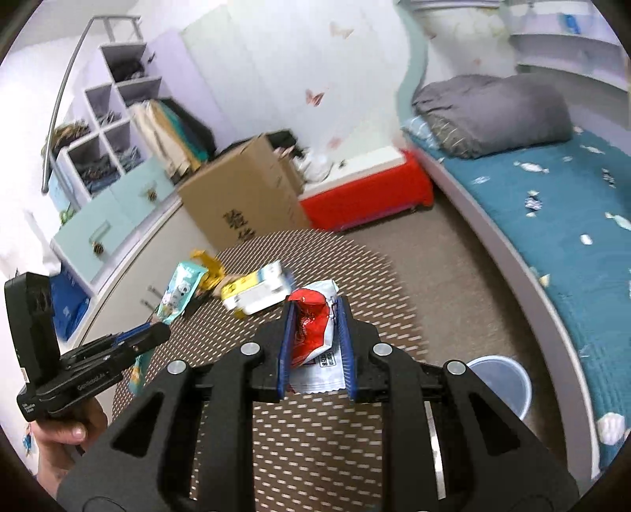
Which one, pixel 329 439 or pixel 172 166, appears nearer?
pixel 329 439

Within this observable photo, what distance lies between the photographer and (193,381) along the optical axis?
2.50 inches

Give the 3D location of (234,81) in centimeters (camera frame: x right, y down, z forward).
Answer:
(-55.6, -108.5, 131.0)

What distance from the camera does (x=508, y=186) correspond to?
68.1 centimetres

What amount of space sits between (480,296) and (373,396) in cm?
107.3

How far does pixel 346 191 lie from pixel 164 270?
1.064m

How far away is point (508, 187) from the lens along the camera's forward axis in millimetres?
679

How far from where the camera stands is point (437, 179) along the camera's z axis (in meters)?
1.171

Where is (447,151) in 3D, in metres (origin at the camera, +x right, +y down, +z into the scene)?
(0.654, -0.461, 1.038)

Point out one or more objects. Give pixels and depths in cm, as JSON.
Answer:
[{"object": "pale blue bin", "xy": [500, 381], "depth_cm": 47.2}]

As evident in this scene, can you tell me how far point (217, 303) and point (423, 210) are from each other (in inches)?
56.28

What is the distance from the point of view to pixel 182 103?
4.265ft

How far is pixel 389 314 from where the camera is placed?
0.802 ft

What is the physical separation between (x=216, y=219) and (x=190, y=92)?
39.31 inches

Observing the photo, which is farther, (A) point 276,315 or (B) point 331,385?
(A) point 276,315

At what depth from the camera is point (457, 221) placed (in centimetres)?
126.0

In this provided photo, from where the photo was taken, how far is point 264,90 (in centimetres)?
135.8

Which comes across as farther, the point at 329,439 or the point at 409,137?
the point at 409,137
